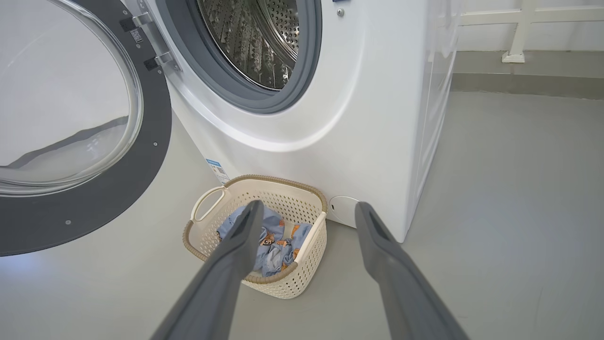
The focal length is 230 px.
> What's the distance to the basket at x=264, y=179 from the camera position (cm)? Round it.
~55 centimeters
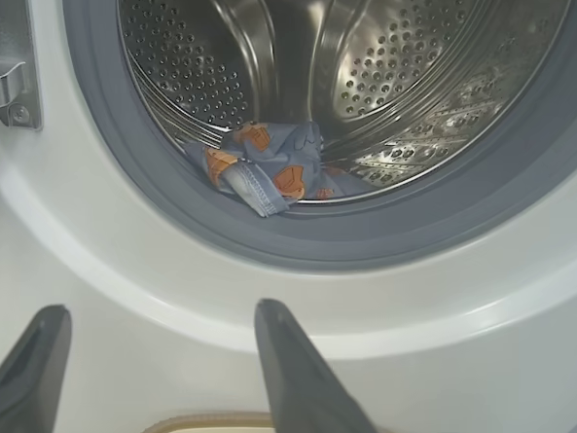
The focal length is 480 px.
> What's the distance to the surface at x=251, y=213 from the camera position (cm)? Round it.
~38 centimeters
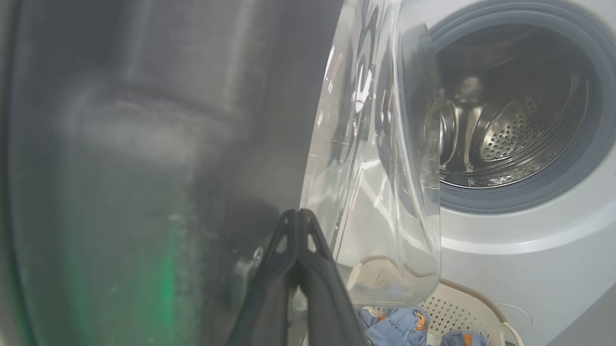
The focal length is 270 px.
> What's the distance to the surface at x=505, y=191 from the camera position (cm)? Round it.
~47 centimeters
